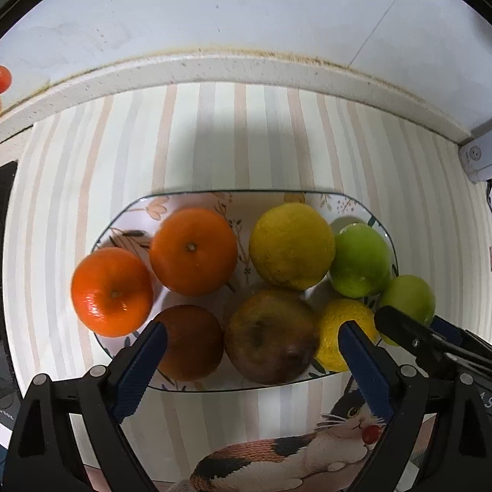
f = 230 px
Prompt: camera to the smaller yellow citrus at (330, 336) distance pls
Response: 0.151 m.

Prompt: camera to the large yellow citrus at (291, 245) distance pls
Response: 0.141 m.

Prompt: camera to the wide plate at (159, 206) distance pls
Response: 0.174 m.

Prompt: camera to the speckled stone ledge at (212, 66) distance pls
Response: 0.188 m.

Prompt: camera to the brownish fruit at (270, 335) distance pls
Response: 0.127 m.

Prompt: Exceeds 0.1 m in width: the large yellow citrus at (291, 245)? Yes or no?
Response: no

